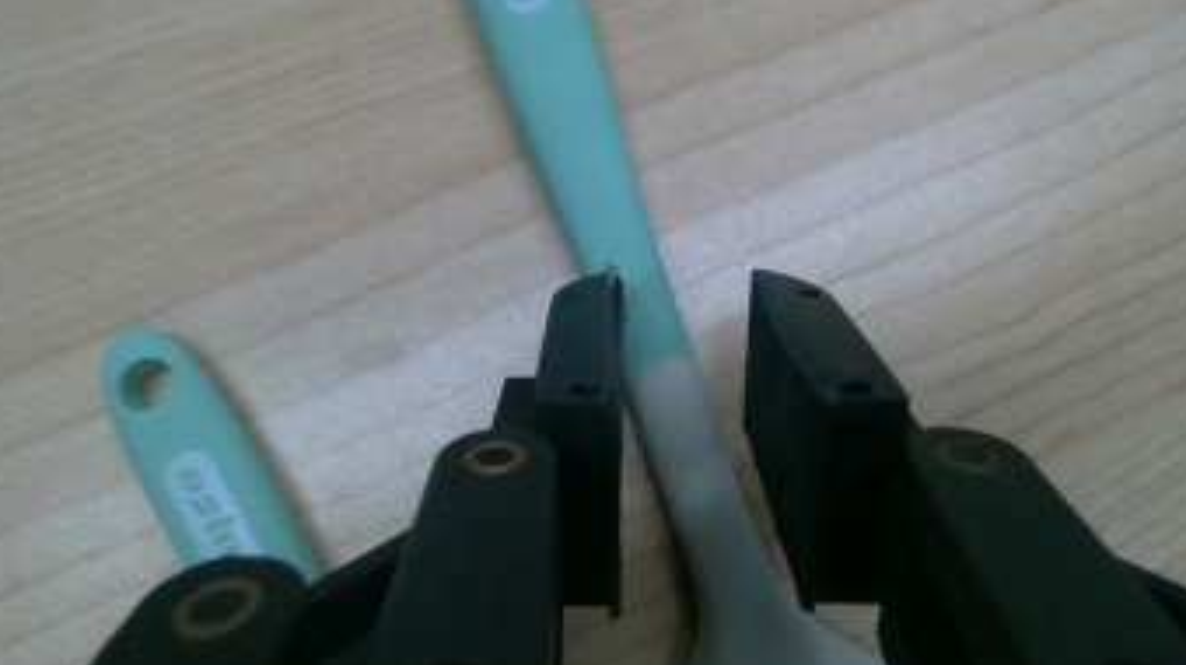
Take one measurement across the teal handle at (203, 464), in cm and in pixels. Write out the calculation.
True span ≈ 1.6 cm
Edge pixels: (146, 495), (251, 439)
Span in pixels = √((251 − 146)² + (495 − 439)²) = 119 px
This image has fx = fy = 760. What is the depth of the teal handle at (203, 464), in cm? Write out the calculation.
Distance from the camera = focal length × true span ÷ span in pixels = 760 × 1.6 ÷ 119 = 10.2 cm
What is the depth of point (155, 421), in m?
0.107
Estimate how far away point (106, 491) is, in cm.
11.1
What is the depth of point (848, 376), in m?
0.074
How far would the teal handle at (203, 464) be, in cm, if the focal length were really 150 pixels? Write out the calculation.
Distance from the camera = focal length × true span ÷ span in pixels = 150 × 1.6 ÷ 119 = 2.0 cm
